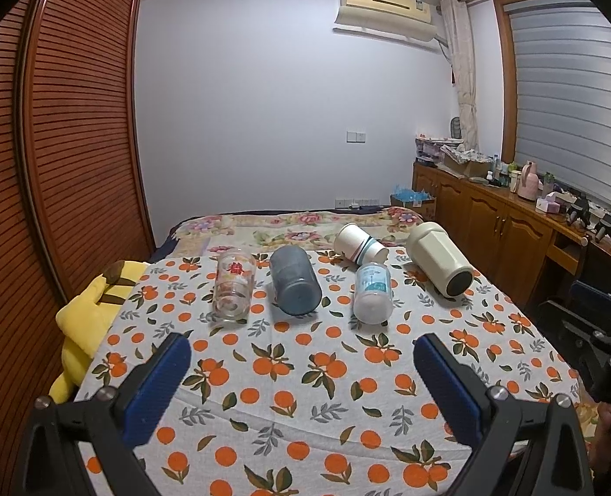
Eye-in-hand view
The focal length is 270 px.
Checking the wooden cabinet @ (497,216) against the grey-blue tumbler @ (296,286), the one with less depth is the grey-blue tumbler.
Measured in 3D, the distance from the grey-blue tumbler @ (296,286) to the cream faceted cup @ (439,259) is 245 mm.
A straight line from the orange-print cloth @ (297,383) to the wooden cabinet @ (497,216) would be 1654 mm long.
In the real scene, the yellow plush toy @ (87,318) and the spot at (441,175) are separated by 2278 mm, point to point.
